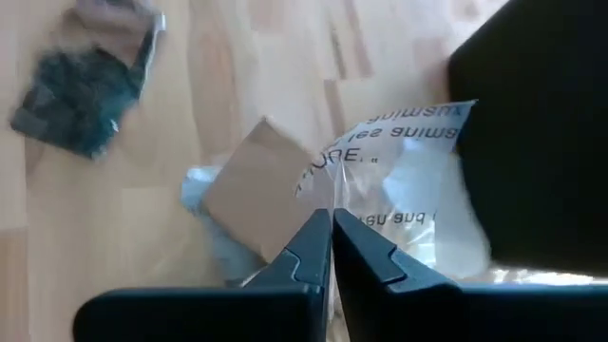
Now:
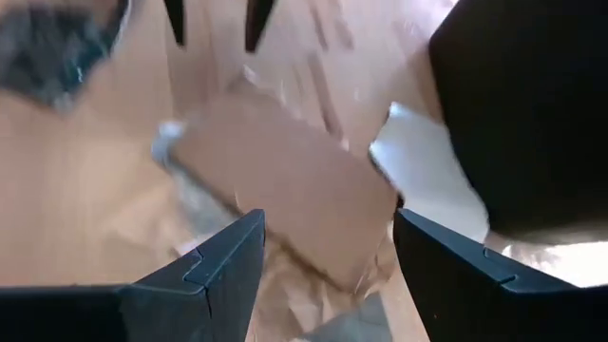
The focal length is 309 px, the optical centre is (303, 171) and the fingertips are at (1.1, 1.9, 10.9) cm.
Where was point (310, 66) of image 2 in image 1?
[326, 95]
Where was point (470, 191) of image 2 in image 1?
[474, 224]
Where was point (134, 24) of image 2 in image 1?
[158, 61]
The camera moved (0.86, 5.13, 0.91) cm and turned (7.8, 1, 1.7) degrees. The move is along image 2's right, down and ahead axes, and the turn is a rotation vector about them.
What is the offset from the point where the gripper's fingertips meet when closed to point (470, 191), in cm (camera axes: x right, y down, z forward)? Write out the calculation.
Match in image 1: (474, 224)
Lens distortion: small
With the camera's turn undone = (474, 224) rotated by (-7.8, -1, -1.7) degrees = (475, 263)
Shift in y = 263 − 191 = 72 px
Pixels from centre = 263 − 171 = 92 px
Depth = (focal length × move down − pixels from centre × move ahead) / shift = (309 × 5.13 − 92 × 0.91) / 72 = (1585.17 − 83.72) / 72 = 1501.45 / 72 = 20.9 cm
Right of the camera ≈ 11.4 cm
Down from the camera ≈ 1.4 cm
From the fingertips = (right, down, depth) − fingertips = (11.4, 1.4, 20.9) − (1.1, 1.9, 10.9) = (10.3, -0.5, 10.0) cm
Would closing now pinch that exact spot? no
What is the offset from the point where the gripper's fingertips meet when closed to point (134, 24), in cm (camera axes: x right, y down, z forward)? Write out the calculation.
Match in image 1: (158, 61)
Lens distortion: small
With the camera's turn undone = (158, 61) rotated by (-7.8, -1, -1.7) degrees = (154, 110)
Shift in y = 110 − 24 = 86 px
Pixels from centre = 110 − 171 = -61 px
Depth = (focal length × move down − pixels from centre × move ahead) / shift = (309 × 5.13 − (-61) × 0.91) / 86 = (1585.17 − (-55.51)) / 86 = 1640.68 / 86 = 19.1 cm
Right of the camera ≈ -10.5 cm
Down from the camera ≈ -9.3 cm
From the fingertips = (right, down, depth) − fingertips = (-10.5, -9.3, 19.1) − (1.1, 1.9, 10.9) = (-11.6, -11.2, 8.2) cm
Would closing now pinch that exact spot? no
